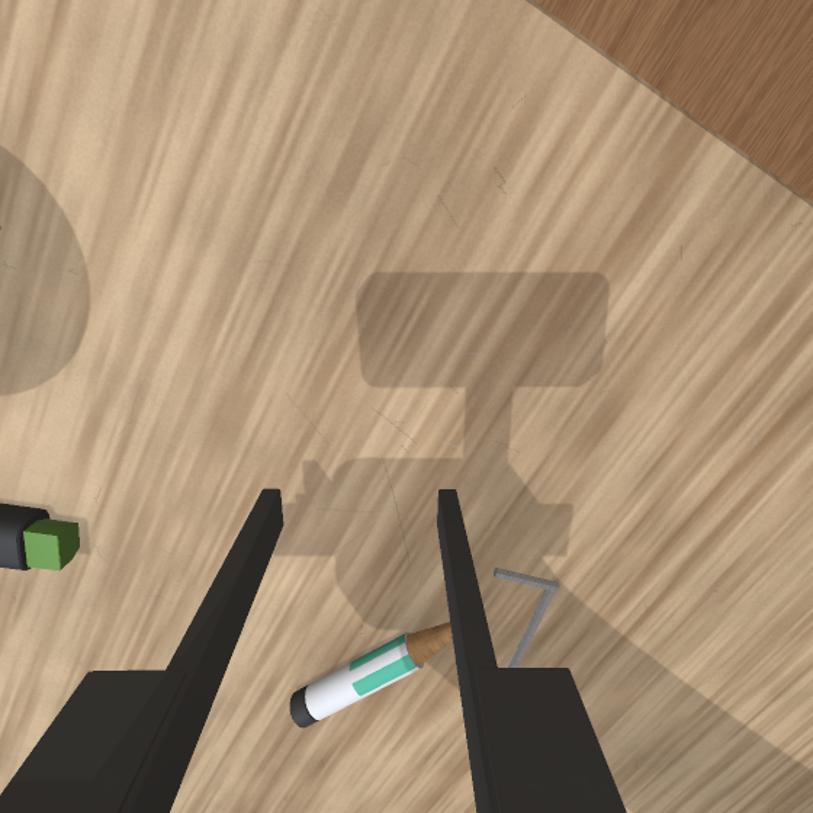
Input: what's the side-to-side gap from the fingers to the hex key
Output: Right 65 mm
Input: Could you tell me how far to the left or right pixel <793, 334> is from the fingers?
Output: Right 136 mm
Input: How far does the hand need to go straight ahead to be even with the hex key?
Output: 27 mm
